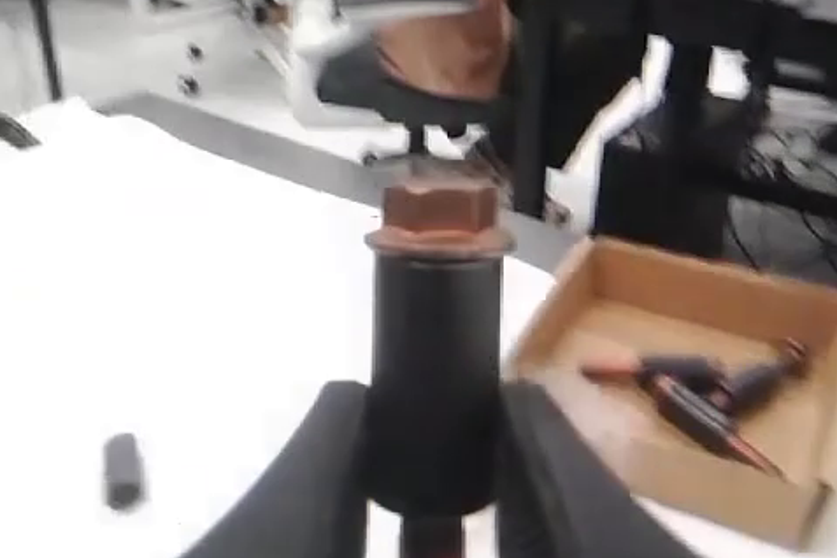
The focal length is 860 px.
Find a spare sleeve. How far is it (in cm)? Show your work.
Position in the image: (123, 469)
Edge pixels: (124, 434), (124, 509)
Size in pixels = 509 − 434 = 75 px
True size ≈ 3.3 cm
Distance from the camera = focal length × true size ÷ size in pixels = 860 × 3.3 ÷ 75 = 37.8 cm
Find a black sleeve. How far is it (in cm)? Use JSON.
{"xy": [434, 348], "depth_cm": 10.9}
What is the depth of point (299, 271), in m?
0.561
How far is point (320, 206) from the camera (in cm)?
64.4
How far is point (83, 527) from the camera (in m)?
0.373
